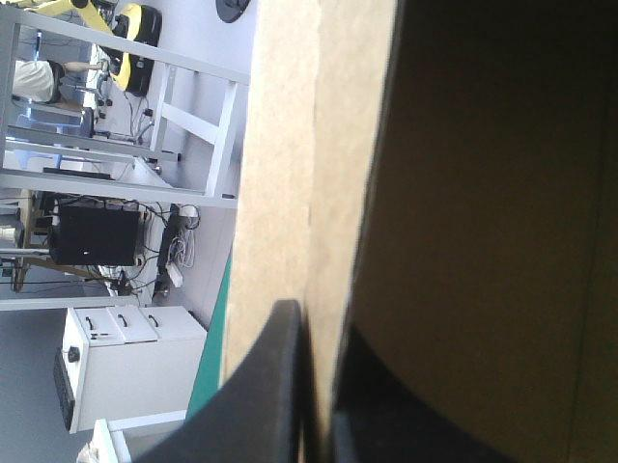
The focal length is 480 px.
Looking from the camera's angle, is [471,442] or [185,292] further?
[185,292]

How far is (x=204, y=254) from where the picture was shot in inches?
108.93

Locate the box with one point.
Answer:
(291, 145)

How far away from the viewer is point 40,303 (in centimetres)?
307.3

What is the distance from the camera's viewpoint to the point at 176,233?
10.197ft

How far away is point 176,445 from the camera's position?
0.206 feet

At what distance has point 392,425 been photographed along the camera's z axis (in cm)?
6.6

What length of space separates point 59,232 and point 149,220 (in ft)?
1.78

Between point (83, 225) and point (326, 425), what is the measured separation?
318.1cm

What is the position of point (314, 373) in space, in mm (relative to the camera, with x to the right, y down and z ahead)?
(2, 31, 90)

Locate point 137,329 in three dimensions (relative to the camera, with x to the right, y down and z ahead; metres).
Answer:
(-0.832, 0.606, 2.384)

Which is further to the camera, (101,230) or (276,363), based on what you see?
(101,230)

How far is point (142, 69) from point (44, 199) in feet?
4.35

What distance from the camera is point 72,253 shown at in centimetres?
295.8

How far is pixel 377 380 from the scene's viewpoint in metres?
0.08

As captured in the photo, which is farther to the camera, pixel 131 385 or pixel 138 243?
pixel 138 243

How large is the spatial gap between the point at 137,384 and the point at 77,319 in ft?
1.43

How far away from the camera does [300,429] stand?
0.09 m
